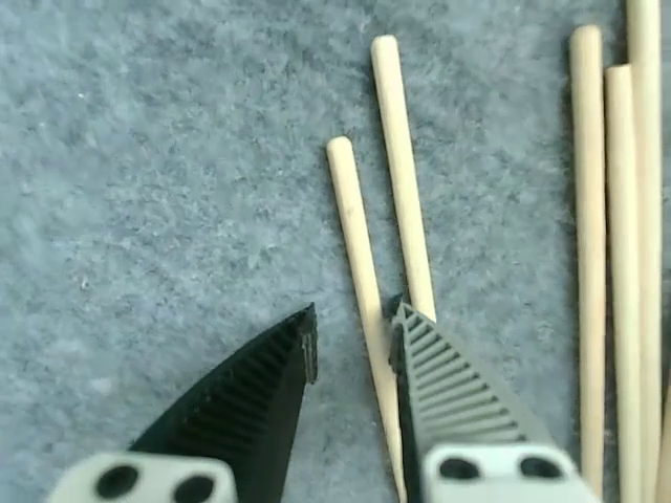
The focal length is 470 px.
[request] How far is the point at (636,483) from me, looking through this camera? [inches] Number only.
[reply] 5.5
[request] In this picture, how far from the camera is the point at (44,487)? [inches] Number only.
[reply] 5.8
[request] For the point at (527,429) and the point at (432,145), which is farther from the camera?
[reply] point at (432,145)
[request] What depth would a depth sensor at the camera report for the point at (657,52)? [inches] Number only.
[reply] 3.9
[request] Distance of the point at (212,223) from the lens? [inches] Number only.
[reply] 4.5
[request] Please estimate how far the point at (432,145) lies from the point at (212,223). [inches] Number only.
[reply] 2.2
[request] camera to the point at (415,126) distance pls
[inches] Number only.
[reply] 4.2
